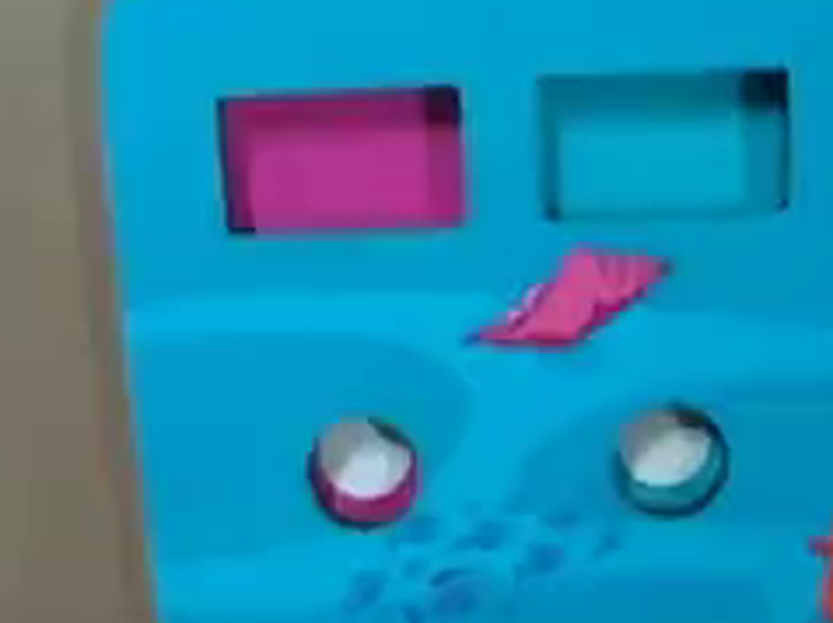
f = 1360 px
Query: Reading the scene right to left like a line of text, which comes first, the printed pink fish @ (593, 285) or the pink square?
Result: The printed pink fish
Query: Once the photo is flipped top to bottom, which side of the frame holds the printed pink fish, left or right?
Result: Right
